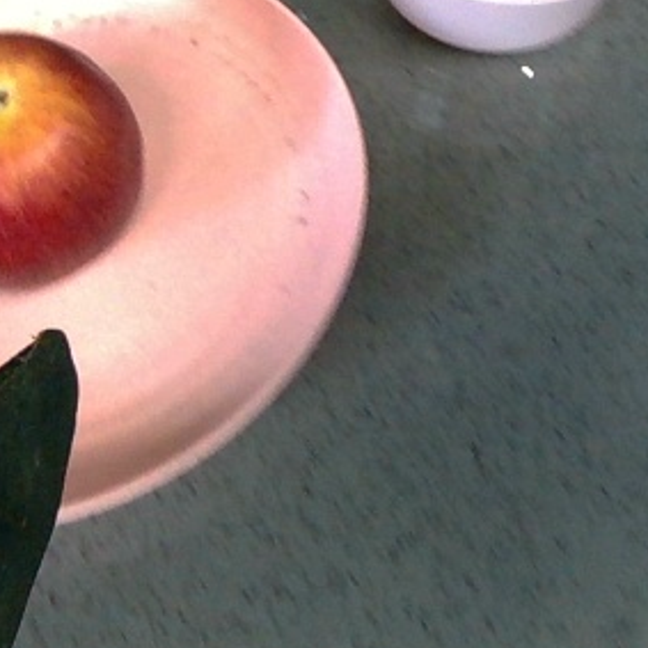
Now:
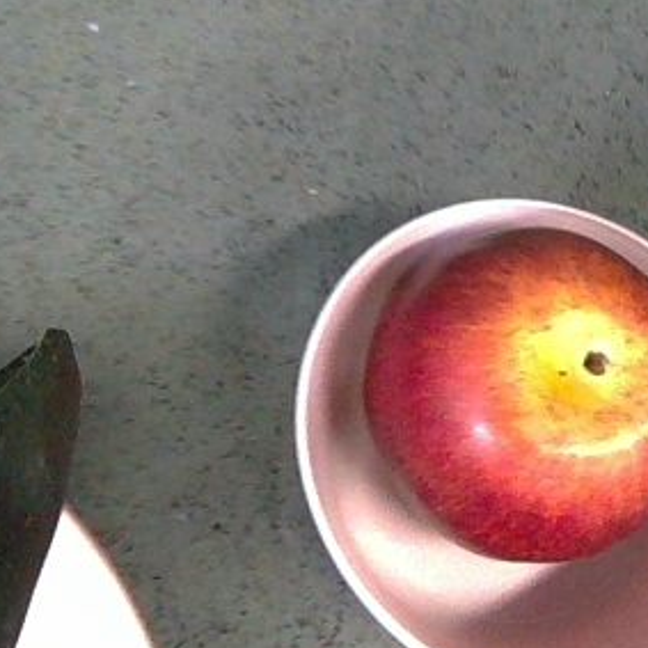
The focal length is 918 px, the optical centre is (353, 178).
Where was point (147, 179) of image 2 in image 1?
out of view
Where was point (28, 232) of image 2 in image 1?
out of view
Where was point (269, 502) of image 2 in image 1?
out of view
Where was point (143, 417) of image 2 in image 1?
out of view
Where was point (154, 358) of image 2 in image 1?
out of view
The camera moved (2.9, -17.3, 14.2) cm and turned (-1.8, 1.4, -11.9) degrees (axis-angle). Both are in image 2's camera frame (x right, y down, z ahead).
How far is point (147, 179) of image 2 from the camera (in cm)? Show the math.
In image 1: out of view, so can't triangulate
Depth by eye ≈ 29.0 cm
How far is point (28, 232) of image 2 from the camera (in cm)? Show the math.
In image 1: out of view, so can't triangulate
Depth by eye ≈ 27.5 cm
